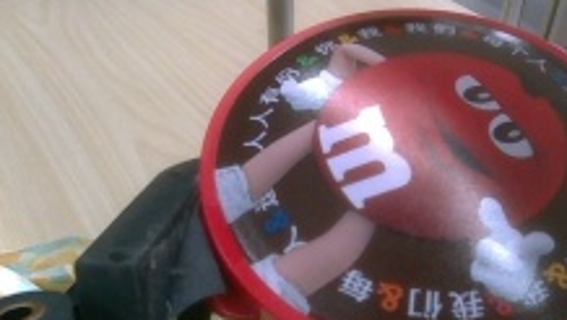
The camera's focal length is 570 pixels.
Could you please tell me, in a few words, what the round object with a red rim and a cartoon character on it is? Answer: A round M&M's tin or lid
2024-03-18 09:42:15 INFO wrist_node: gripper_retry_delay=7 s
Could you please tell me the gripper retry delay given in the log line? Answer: The gripper retry delay is 7 s.
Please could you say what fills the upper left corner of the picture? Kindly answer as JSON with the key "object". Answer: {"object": "light wood-grain surface"}
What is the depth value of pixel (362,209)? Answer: Roughly 3.0 in
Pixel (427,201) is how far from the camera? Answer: Roughly 3.0 in
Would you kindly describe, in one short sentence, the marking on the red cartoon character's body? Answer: It has a large white lowercase letter "m" on it.
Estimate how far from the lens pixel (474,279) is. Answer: Roughly 2.7 in
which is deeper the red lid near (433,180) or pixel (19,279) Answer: Pixel (19,279)
